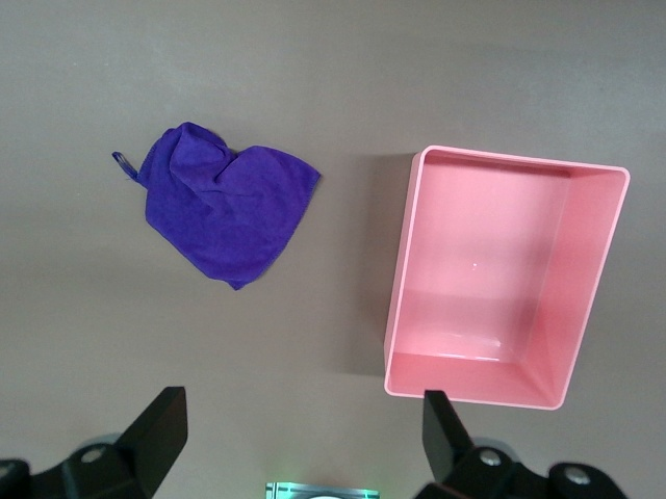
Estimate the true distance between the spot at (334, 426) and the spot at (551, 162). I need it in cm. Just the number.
51.2
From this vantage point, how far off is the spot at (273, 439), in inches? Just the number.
26.6
